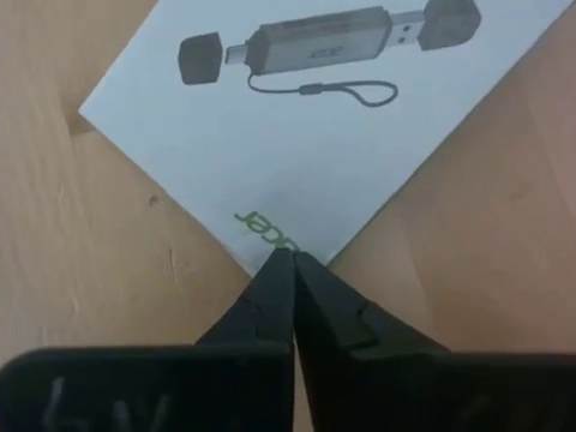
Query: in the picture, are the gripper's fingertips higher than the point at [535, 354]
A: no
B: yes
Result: B
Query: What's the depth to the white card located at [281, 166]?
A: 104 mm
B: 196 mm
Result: A
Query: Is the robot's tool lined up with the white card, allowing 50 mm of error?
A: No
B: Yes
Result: B
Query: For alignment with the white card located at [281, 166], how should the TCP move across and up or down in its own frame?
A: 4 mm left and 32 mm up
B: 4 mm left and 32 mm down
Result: A
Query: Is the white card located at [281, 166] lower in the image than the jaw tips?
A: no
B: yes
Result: A
